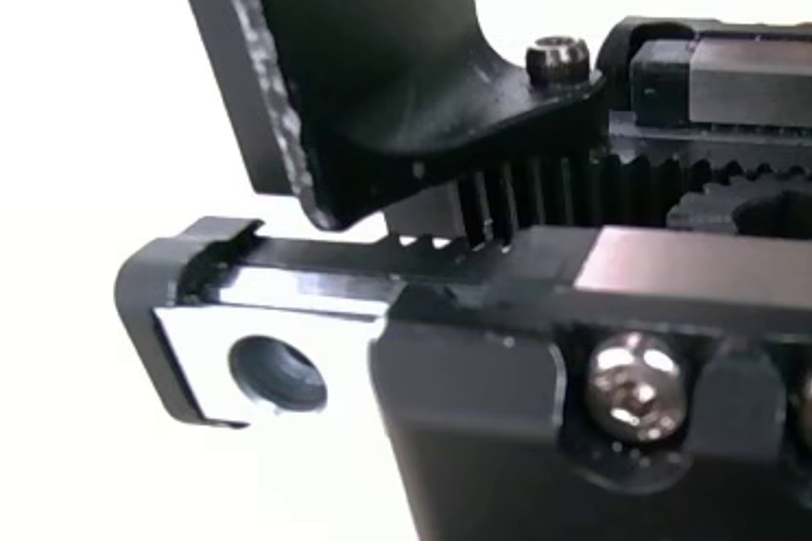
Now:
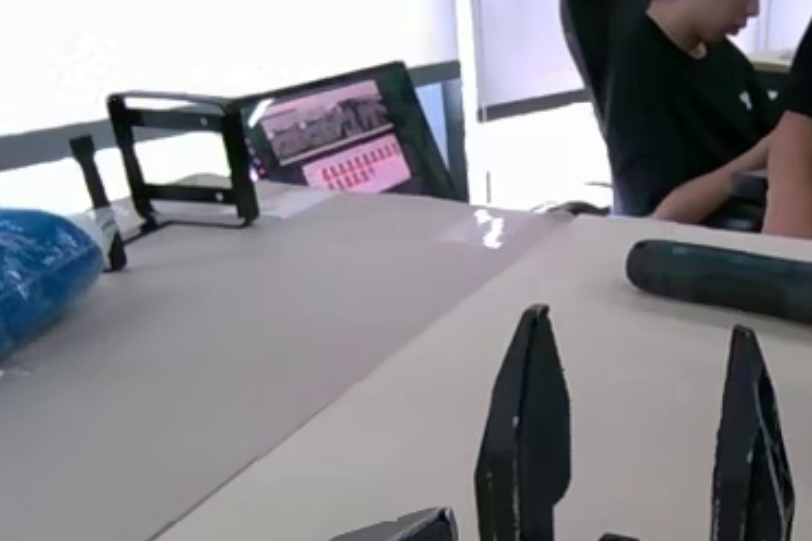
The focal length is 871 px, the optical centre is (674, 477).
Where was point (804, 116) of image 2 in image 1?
out of view
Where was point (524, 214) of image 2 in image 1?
out of view
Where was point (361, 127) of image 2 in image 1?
out of view
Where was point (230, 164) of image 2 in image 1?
out of view
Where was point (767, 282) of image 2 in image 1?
out of view
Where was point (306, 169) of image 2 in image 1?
out of view
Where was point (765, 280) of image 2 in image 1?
out of view
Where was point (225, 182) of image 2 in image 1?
out of view
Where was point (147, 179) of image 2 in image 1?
out of view
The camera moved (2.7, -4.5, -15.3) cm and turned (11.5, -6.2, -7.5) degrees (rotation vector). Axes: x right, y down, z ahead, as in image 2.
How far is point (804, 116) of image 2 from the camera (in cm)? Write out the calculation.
Same point in image 1: out of view, so can't triangulate
Depth by eye ≈ 105.6 cm
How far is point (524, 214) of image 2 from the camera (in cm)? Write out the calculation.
Same point in image 1: out of view, so can't triangulate
Depth by eye ≈ 77.4 cm
